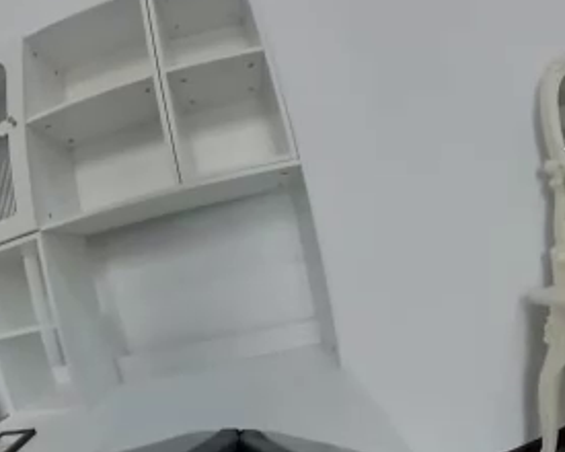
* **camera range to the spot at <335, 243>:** 94.5 centimetres
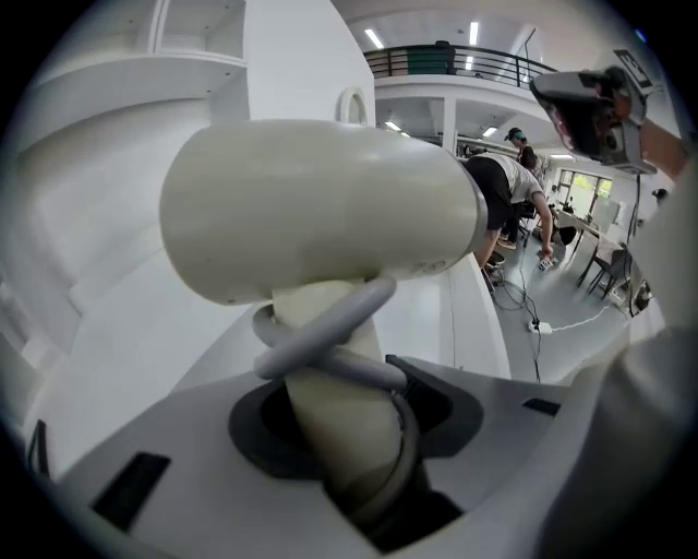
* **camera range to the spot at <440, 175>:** 7.0 centimetres
